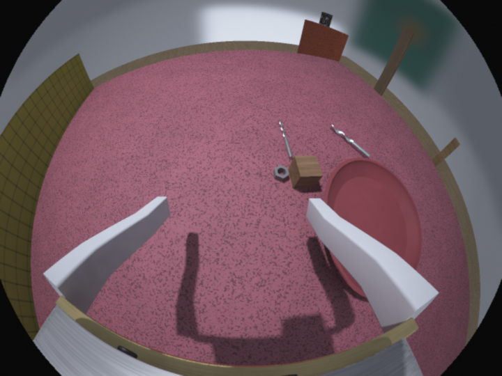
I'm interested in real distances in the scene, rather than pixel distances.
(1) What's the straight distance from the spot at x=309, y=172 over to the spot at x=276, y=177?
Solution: Roughly 3.9 cm.
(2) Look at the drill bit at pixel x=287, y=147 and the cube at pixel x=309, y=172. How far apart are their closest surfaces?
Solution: Roughly 1.6 cm.
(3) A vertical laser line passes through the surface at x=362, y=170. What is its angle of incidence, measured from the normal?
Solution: Roughly 38 degrees.
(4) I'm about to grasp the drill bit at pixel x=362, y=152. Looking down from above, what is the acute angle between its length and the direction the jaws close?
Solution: Roughly 44 degrees.
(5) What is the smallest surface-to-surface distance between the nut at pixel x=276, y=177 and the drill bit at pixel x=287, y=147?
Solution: Roughly 2.1 cm.
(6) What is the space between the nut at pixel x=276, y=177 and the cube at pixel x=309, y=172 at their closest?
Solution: Roughly 0.4 cm.
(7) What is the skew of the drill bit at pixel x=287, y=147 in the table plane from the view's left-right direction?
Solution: Roughly 85 degrees.
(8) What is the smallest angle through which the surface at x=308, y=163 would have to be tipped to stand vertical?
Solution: Roughly 90 degrees.
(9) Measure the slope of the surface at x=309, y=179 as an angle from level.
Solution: Roughly 89 degrees.
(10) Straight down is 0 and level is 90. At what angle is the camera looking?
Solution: Roughly 28 degrees.
